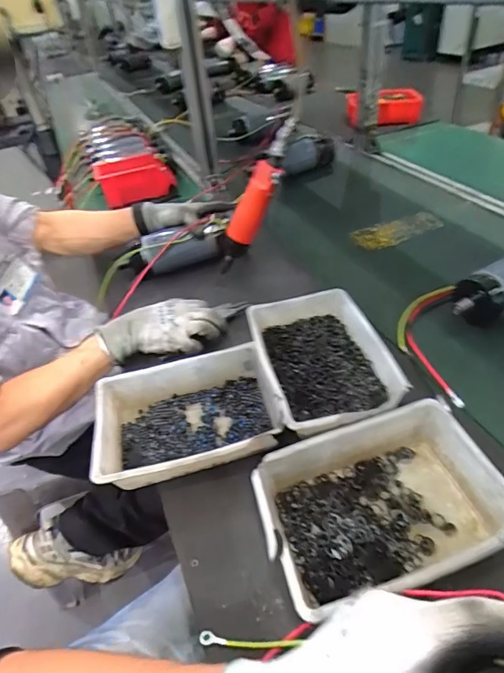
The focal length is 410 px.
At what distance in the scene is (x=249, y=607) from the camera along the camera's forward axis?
358 millimetres

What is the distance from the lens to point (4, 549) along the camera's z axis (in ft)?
4.140

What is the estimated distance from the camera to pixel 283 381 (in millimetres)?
523

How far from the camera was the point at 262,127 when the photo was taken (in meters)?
1.295

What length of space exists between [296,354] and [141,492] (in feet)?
1.532

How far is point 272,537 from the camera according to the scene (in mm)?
348

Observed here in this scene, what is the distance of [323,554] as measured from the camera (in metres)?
0.374

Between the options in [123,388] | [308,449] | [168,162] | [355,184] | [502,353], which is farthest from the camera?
[168,162]

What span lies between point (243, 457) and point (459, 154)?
135.9 centimetres

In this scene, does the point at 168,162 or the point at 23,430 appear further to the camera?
the point at 168,162

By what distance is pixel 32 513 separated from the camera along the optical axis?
2.770 ft

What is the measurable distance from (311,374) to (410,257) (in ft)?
1.231

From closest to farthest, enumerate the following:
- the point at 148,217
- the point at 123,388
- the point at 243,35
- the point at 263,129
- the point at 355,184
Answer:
1. the point at 123,388
2. the point at 148,217
3. the point at 355,184
4. the point at 263,129
5. the point at 243,35

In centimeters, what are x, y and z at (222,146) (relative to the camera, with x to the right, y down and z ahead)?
(-9.4, -60.1, 131.5)

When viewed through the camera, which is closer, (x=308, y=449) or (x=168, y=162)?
(x=308, y=449)

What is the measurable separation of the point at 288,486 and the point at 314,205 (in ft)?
2.483

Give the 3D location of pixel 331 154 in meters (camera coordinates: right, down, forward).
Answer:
(0.214, -0.489, 1.118)

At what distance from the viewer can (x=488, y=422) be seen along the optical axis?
58.2 cm

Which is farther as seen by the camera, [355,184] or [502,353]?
[355,184]

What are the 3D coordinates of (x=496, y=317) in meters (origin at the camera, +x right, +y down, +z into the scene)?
(0.339, -0.026, 0.575)

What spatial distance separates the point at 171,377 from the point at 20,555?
0.576 metres

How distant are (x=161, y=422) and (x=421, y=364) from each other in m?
0.342

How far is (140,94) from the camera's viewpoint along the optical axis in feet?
6.936
